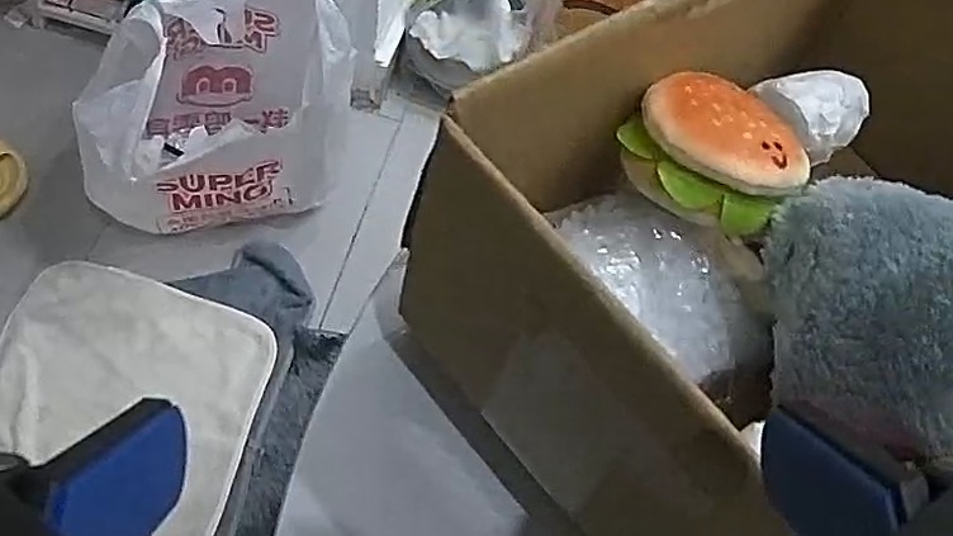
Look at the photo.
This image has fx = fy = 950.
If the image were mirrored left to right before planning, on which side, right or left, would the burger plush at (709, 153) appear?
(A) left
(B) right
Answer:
A
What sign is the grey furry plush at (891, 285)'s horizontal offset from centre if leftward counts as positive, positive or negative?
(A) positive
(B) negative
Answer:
B
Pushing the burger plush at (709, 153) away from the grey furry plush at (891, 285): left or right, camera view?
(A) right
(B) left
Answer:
B
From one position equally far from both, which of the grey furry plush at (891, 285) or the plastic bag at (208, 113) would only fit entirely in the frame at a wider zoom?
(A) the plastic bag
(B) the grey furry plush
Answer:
A
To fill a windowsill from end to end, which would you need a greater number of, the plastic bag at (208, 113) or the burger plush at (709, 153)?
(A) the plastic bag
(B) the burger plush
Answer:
B
